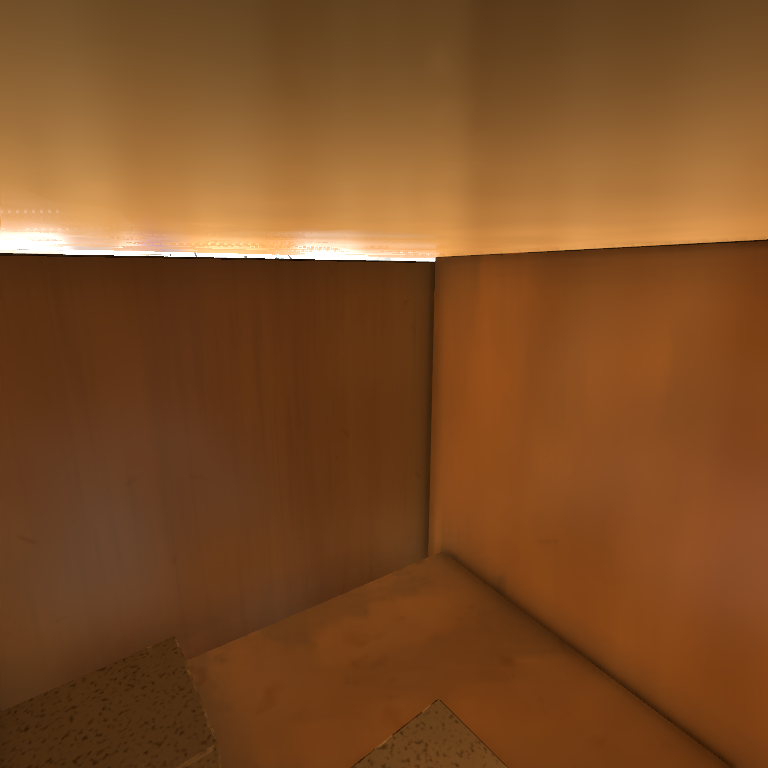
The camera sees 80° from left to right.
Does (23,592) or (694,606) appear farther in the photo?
(23,592)

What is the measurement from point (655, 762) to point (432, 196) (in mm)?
436

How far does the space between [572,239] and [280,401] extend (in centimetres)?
30.8

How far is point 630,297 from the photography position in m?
0.352

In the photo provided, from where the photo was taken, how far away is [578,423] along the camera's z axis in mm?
404

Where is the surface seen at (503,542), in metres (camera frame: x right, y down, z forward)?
(0.132, 0.175, 0.502)

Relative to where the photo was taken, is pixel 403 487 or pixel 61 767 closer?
pixel 61 767

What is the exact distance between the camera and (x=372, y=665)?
1.380ft

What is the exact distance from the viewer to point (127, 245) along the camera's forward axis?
1.066ft

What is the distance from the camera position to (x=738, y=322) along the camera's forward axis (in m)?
0.296

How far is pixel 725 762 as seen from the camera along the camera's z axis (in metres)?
0.338

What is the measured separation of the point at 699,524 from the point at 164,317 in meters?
0.451

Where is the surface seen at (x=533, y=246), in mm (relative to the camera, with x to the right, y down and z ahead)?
(113, -104, 344)

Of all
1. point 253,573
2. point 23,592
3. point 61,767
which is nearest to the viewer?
point 61,767

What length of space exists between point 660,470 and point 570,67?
372 millimetres

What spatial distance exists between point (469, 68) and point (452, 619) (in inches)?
20.32

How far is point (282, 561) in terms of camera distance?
1.645 feet

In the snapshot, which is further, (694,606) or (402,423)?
(402,423)

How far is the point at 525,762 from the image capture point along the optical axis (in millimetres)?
337

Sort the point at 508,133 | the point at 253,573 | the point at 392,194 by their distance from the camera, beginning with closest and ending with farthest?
the point at 508,133 < the point at 392,194 < the point at 253,573

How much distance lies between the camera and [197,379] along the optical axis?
415 mm

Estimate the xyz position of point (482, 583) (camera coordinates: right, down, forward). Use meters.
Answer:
(0.115, 0.234, 0.532)

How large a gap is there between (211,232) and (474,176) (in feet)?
0.557
